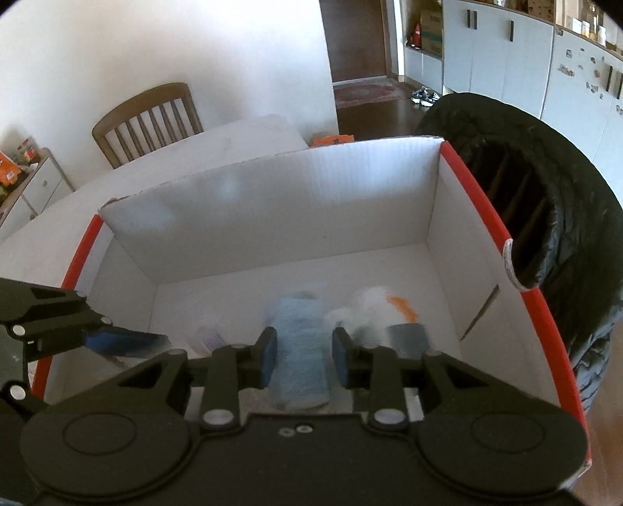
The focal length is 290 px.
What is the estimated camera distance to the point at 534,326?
9.7 centimetres

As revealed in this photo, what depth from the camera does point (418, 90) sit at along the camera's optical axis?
201.7 cm

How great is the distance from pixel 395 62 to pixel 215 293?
302.8 cm

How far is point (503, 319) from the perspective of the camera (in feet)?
0.41

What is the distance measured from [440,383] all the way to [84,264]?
0.757 ft

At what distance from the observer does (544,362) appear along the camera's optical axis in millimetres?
88

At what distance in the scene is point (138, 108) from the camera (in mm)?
868

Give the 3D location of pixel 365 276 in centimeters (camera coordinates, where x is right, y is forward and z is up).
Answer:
(5.0, 24.4, -0.8)

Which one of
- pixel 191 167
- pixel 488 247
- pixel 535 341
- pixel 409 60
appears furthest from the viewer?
pixel 409 60

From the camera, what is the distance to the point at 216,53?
0.84 m

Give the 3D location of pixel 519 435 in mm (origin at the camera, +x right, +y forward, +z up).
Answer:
(43, 39, -34)

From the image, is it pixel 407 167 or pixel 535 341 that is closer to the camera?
pixel 535 341

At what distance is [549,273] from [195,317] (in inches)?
16.51

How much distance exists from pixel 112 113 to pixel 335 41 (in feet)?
7.33

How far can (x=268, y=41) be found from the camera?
2.806ft

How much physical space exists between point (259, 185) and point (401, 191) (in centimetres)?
10.5

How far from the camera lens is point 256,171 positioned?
0.617 ft

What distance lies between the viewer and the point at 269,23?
79.5 cm

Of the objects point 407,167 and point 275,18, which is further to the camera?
point 275,18

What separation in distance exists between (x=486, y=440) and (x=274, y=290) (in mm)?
219

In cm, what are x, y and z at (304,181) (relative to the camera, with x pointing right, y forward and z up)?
(-0.1, 19.7, 5.9)

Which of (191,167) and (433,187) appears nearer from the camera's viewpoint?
(433,187)

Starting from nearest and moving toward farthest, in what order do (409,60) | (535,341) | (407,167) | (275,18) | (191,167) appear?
1. (535,341)
2. (407,167)
3. (191,167)
4. (275,18)
5. (409,60)
